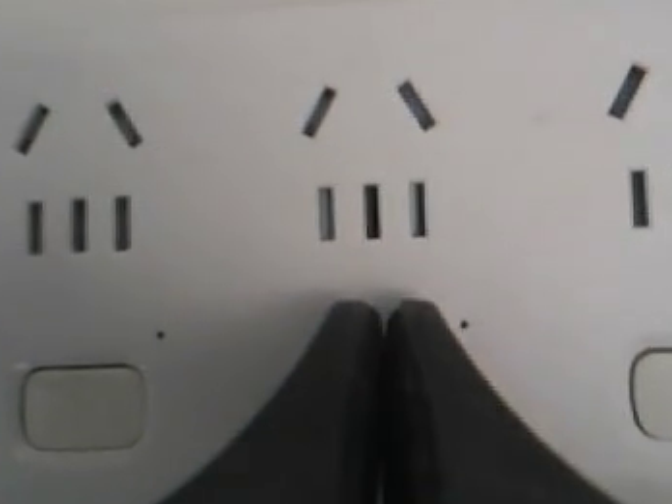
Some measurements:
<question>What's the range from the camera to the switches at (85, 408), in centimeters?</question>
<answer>12.8 centimeters</answer>
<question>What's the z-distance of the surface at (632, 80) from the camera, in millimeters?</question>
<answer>117 millimeters</answer>
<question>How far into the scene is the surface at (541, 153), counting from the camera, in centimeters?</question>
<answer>11.8 centimeters</answer>
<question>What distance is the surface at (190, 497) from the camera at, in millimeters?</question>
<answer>75 millimeters</answer>
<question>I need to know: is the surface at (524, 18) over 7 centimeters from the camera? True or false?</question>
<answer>True</answer>
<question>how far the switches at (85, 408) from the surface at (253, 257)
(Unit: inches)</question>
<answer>1.2 inches</answer>
